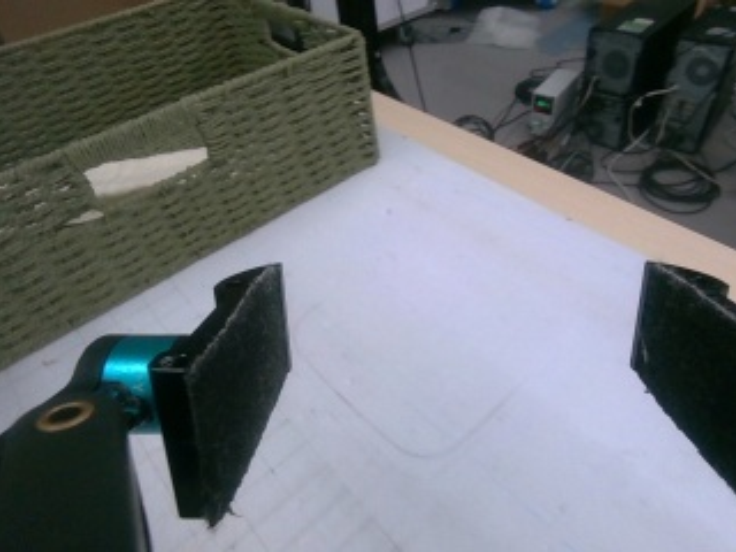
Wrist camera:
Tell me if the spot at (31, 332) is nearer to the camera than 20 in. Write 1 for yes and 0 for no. 1
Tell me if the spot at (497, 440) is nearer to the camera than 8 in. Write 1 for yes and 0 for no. 0
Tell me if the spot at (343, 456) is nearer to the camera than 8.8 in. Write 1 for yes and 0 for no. 0
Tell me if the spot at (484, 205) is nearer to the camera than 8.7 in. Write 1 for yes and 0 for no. 0
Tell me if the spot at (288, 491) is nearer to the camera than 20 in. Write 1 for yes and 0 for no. 1
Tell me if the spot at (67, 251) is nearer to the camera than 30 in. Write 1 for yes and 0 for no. 1
